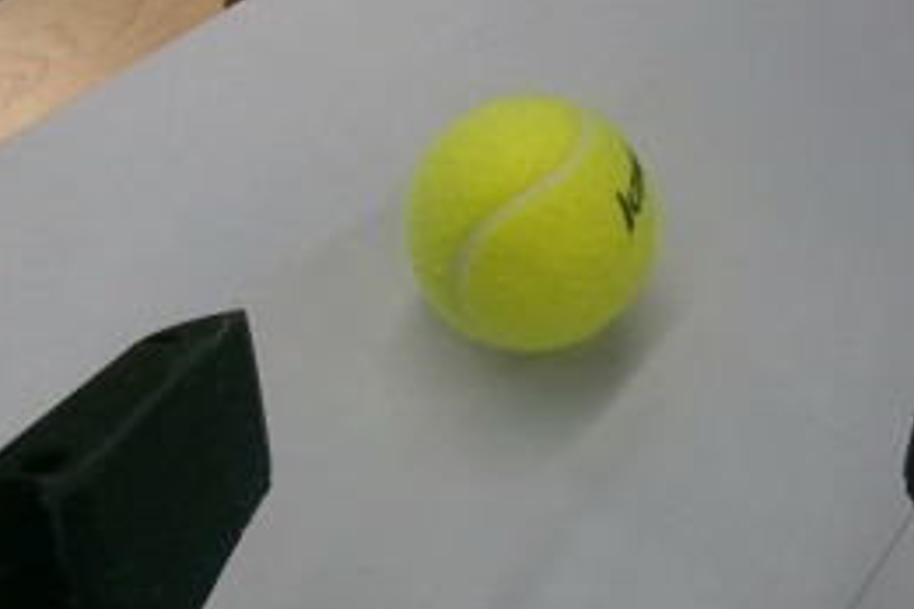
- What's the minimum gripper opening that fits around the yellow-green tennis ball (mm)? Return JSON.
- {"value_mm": 61}
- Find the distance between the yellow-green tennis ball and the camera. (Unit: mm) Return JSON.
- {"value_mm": 174}
